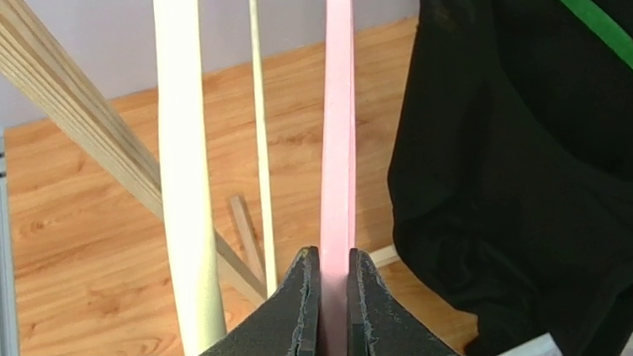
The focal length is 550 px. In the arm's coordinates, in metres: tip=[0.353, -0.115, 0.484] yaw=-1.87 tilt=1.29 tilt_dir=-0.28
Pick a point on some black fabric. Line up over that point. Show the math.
Black fabric: pixel (571, 204)
Spot straight below the gripper: (335, 263)
Gap right in the image ≈ 0.148 m
Gap up in the image ≈ 0.102 m
Image right, in the arm's axes = (cos(yaw), sin(yaw)) = (cos(-1.87), sin(-1.87)) = (-0.295, -0.956)
Image up, in the arm's axes = (-sin(yaw), cos(yaw)) = (0.956, -0.295)
Move = gap right × image right + gap up × image up = 0.148 × (-0.295, -0.956) + 0.102 × (0.956, -0.295) = (0.054, -0.172) m
New position = tip + move = (0.353, -0.115) + (0.054, -0.172) = (0.407, -0.287) m
Distance to move = √(0.054² + (-0.172)²) = 0.180 m
Already lined up (within 0.02 m)? 0.180 ≥ 0.02, so no
